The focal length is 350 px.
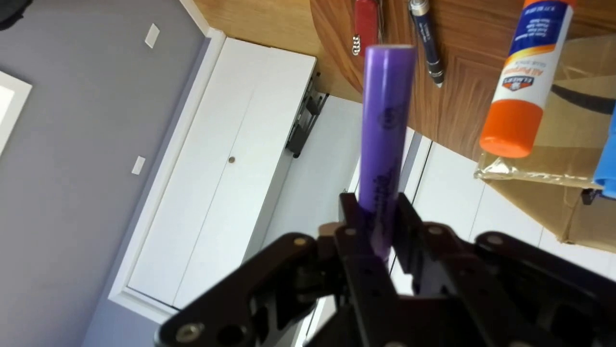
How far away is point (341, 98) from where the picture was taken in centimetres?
290.6

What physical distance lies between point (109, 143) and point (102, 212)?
0.415m

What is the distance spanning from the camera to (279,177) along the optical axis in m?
2.553

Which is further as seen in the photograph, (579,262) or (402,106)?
(579,262)

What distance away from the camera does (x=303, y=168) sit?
2.785 metres

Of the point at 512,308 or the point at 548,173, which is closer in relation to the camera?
the point at 512,308

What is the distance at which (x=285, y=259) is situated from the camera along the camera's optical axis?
4.27 inches

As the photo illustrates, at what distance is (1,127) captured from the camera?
4.582ft

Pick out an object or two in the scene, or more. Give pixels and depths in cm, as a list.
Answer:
- pen [426,44]: 29.1 cm
- upright glue stick [524,86]: 19.3 cm
- marker [387,106]: 12.3 cm

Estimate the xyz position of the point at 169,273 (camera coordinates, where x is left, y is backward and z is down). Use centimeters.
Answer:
(91.1, -229.0, 63.5)

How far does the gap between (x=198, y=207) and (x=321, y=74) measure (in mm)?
1320

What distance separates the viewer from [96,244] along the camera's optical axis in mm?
2105

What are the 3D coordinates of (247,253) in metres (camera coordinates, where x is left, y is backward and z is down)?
(0.414, -2.335, 0.514)

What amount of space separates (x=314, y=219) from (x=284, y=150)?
58.7 cm

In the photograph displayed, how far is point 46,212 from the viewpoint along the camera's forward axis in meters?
1.715

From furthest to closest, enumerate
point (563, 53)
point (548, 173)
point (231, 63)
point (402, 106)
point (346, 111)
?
point (346, 111) → point (231, 63) → point (563, 53) → point (548, 173) → point (402, 106)

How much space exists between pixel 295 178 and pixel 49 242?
5.201 feet

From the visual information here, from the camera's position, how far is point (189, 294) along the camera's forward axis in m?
2.248
